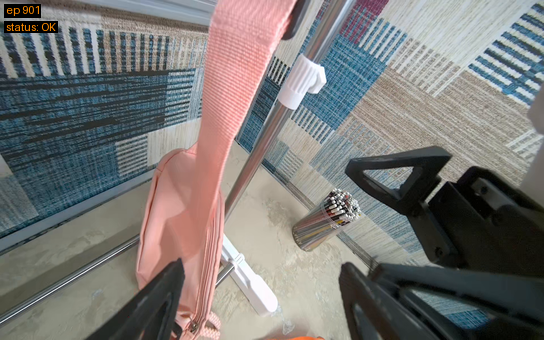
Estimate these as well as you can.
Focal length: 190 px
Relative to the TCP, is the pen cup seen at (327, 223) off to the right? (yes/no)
Yes.

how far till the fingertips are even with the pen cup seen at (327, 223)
301 millimetres.

